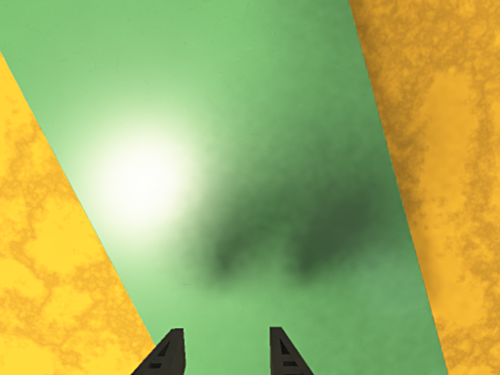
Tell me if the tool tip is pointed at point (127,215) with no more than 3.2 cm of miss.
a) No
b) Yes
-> a
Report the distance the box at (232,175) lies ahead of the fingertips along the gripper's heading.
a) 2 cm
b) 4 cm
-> b
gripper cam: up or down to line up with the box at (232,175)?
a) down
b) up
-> b
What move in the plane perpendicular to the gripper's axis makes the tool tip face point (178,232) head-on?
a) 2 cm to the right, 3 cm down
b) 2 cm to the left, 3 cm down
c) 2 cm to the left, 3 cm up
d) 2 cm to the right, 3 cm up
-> c
